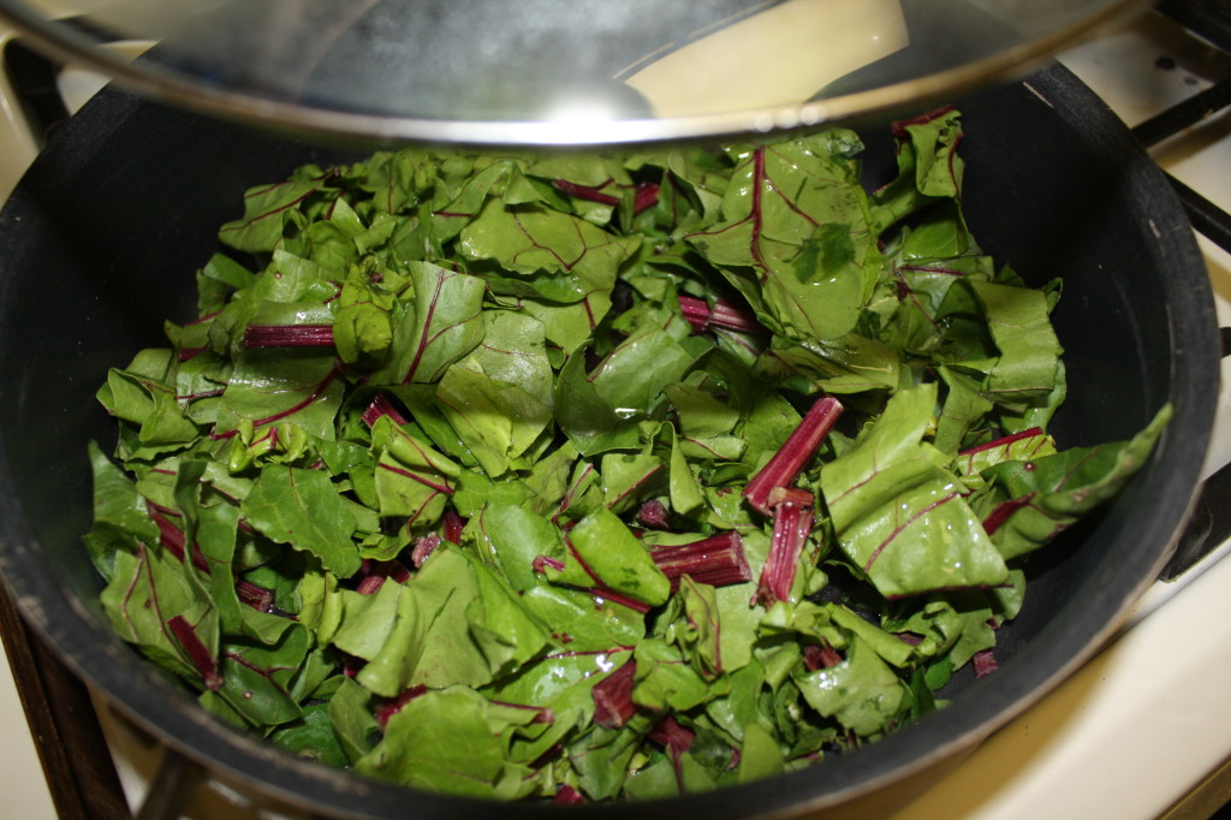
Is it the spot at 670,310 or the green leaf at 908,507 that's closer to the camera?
green leaf at 908,507
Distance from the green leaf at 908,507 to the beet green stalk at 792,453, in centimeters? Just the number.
3.2
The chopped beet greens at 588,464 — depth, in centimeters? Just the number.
29.7
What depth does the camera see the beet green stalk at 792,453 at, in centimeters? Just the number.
29.5
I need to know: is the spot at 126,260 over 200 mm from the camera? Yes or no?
Yes.
